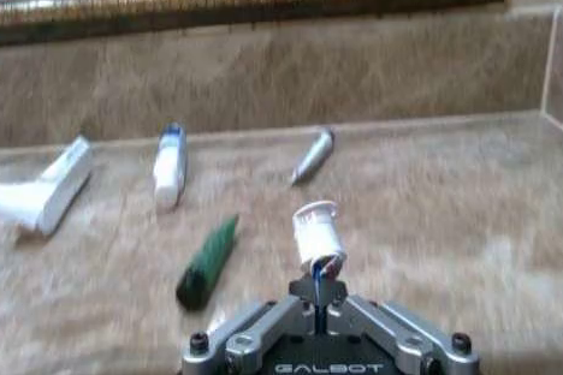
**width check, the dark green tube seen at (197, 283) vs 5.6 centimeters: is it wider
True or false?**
false

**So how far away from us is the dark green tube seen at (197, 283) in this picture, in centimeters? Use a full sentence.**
In this image, the depth of the dark green tube seen at (197, 283) is roughly 33.7 centimeters.

